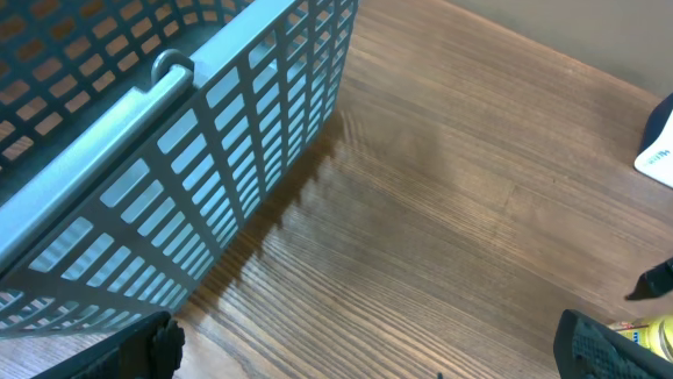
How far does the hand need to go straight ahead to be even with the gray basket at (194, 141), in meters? around 0.135 meters
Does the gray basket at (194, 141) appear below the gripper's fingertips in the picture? no
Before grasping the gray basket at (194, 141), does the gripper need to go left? yes
